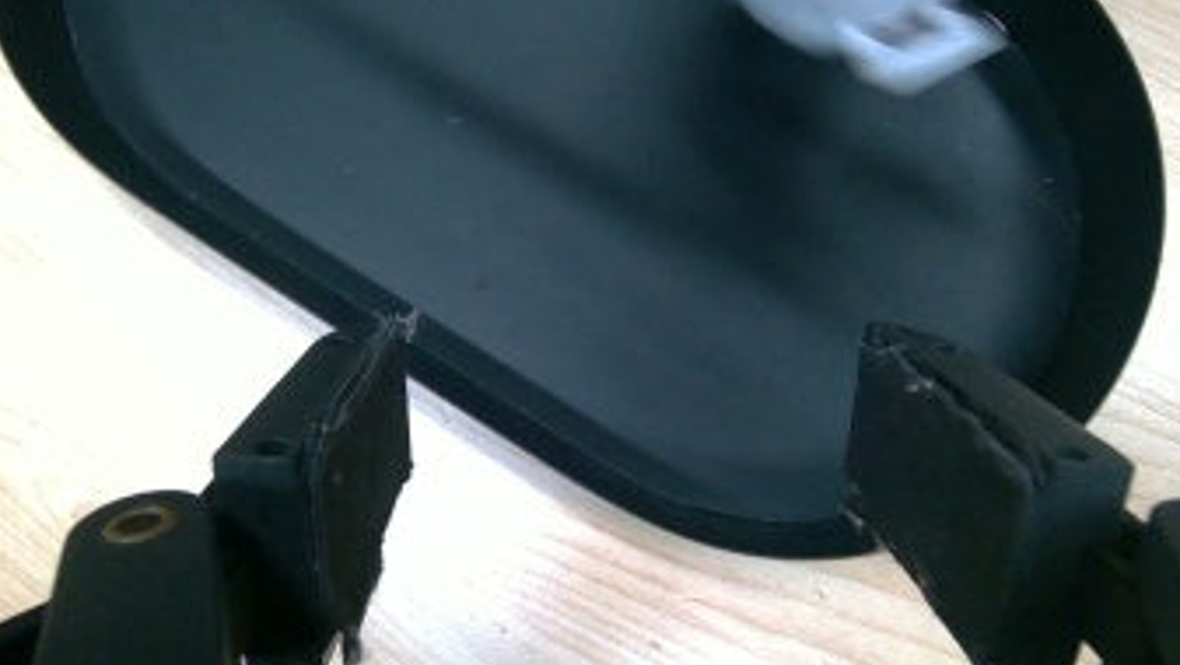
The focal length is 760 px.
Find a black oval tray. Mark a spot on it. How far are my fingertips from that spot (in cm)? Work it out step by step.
Where the fingertips would meet: pixel (626, 390), depth ≈ 11.2 cm
Black oval tray: pixel (477, 127), depth ≈ 20.2 cm
Ahead = object depth − fingertip depth = 20.2 − 11.2 = 9.0 cm
Right of the fingertips ≈ -3.2 cm
Down from the fingertips ≈ -6.5 cm
Straight-line distance = √(ahead² + right² + down²) = √(9.0² + (-3.2)² + (-6.5)²) = 11.6 cm
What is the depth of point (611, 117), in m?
0.199
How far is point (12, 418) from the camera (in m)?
0.219
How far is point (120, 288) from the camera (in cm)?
21.5
